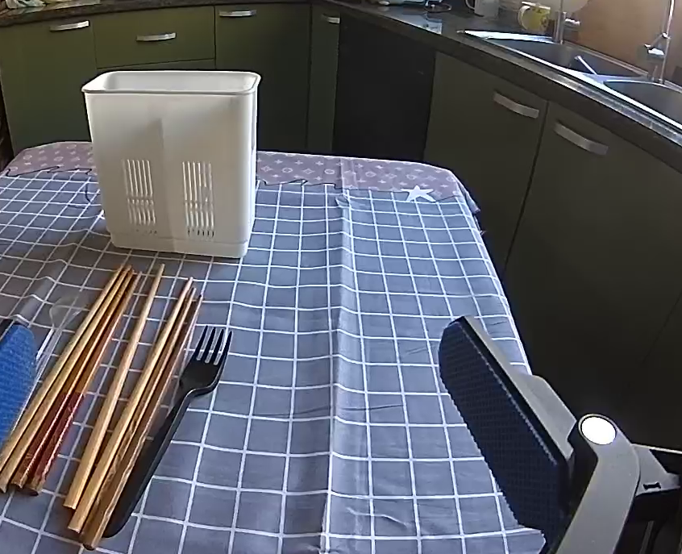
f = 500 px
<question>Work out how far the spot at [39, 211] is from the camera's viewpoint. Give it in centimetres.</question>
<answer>About 46.8 cm.</answer>
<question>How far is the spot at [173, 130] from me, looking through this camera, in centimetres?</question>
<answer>About 36.0 cm.</answer>
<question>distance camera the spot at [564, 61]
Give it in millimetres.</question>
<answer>About 1138 mm.</answer>
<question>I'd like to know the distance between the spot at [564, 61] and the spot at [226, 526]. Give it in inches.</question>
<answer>About 51.3 in.</answer>
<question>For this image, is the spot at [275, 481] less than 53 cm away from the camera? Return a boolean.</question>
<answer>True</answer>
